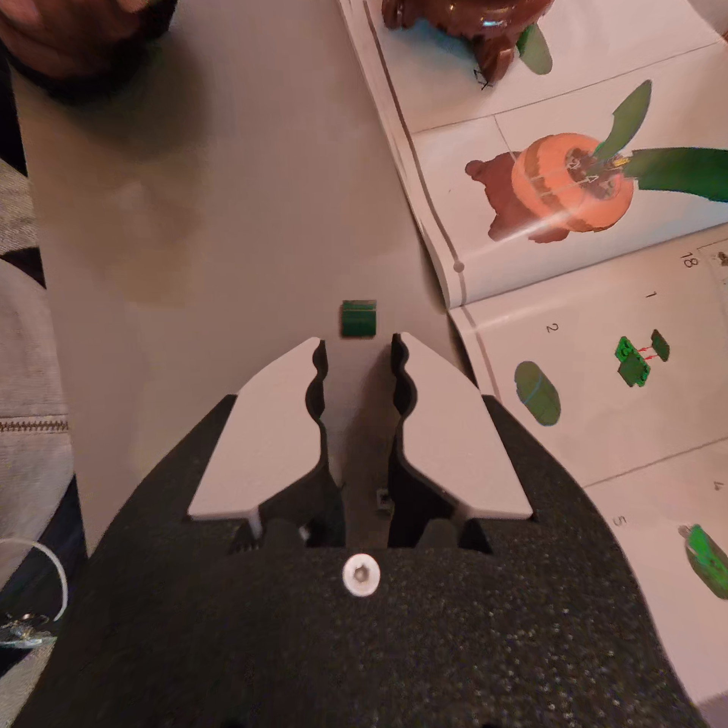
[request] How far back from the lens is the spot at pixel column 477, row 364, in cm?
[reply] 14.3cm
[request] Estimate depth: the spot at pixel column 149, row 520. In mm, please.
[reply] 60mm
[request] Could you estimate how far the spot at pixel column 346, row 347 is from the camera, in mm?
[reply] 149mm
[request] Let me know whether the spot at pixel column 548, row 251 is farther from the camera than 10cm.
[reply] Yes
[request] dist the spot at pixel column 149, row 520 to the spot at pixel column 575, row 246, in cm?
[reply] 18.4cm
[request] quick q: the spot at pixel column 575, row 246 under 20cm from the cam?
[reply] Yes
